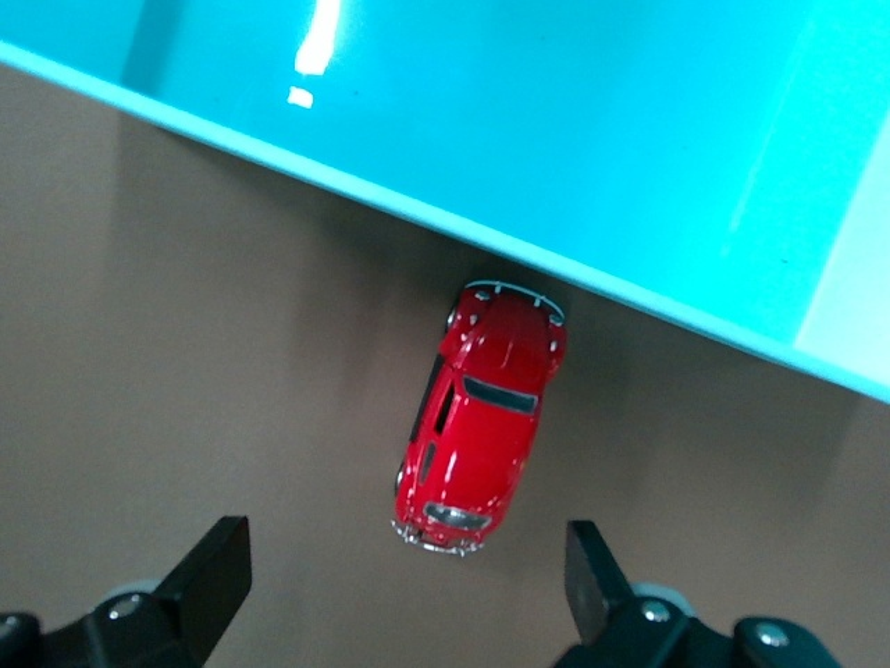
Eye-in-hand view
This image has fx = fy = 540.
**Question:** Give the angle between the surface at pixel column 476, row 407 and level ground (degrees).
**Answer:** 6

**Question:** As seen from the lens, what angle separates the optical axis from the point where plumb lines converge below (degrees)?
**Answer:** 10

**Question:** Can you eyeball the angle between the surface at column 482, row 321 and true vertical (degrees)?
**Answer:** 57

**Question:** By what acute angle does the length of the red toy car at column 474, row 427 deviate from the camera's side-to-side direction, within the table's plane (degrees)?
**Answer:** 67

